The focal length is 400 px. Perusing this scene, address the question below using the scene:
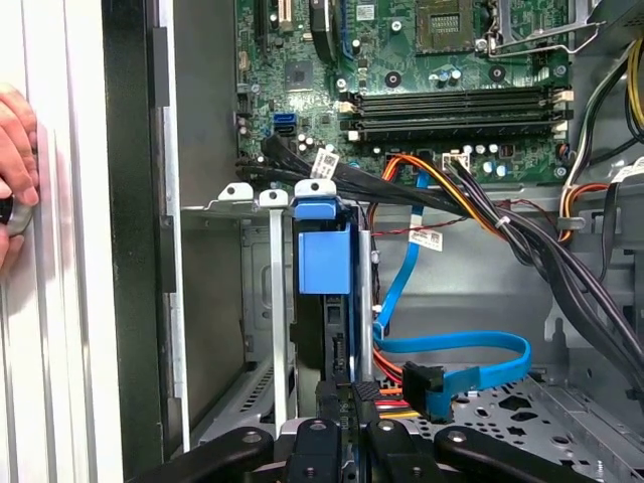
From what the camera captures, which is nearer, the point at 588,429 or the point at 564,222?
the point at 588,429

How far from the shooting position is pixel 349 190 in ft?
0.80

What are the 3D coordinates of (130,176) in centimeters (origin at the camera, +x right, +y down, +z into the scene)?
(-7.5, -2.8, 15.8)

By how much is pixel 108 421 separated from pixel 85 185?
21.2 cm

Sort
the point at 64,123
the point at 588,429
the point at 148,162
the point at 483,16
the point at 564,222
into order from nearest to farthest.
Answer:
the point at 148,162
the point at 588,429
the point at 564,222
the point at 483,16
the point at 64,123

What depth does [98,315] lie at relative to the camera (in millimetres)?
353

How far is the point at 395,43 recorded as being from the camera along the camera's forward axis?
29.7 centimetres

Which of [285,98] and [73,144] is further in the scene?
[73,144]

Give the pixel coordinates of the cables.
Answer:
(443, 372)

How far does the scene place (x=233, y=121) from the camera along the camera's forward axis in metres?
0.30

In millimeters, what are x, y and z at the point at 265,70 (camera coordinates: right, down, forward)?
(-42, -135, 308)

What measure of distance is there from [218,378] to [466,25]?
30.2 centimetres

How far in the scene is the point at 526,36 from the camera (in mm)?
283

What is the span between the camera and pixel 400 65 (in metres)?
0.30

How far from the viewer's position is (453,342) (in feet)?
0.66

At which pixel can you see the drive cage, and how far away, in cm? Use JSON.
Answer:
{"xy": [234, 301], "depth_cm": 30.3}

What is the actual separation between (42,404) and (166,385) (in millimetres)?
287

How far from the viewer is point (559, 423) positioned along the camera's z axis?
23.6cm

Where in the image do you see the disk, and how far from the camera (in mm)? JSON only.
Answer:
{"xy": [324, 263], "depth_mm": 168}

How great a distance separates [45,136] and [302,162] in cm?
25.9
